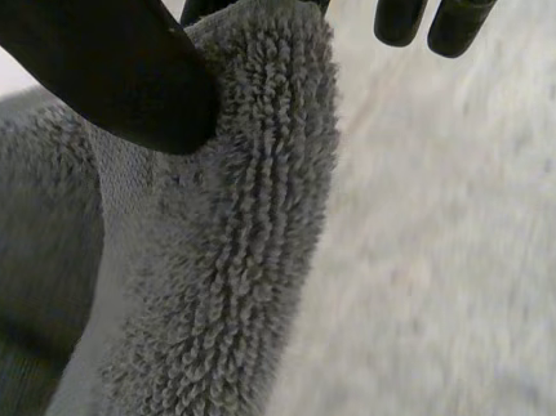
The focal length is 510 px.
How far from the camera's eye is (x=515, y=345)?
537mm

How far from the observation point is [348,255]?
0.622m

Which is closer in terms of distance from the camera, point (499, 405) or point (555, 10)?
point (499, 405)

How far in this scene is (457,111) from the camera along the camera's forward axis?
0.686 m

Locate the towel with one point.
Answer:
[248,168]

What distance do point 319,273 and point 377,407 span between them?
16.0 centimetres

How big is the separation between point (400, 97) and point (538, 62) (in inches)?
7.25

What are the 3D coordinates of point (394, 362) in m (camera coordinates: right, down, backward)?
(0.123, 0.165, -0.557)

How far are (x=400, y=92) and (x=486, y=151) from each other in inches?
5.75

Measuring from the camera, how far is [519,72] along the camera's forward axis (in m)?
0.695

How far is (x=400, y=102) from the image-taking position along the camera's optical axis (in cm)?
71.2

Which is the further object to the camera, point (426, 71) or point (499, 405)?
point (426, 71)

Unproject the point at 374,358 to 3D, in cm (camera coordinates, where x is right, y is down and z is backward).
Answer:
(10.3, 16.3, -56.3)

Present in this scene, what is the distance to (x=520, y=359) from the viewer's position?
0.530 meters

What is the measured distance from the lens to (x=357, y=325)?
584mm

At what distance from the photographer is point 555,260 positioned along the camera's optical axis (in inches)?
22.41

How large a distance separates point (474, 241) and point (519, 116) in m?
0.187
